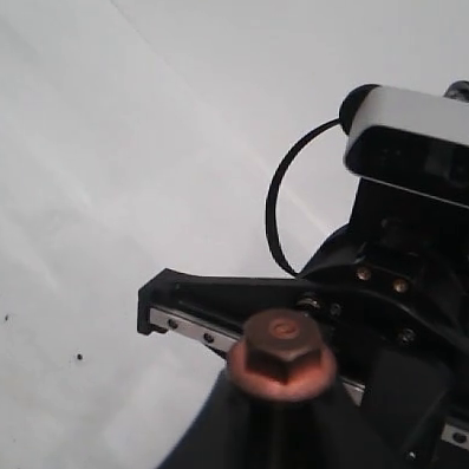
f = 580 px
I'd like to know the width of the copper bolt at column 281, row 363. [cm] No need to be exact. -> ~2 cm.
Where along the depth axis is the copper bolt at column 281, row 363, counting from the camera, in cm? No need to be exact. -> ~10 cm.
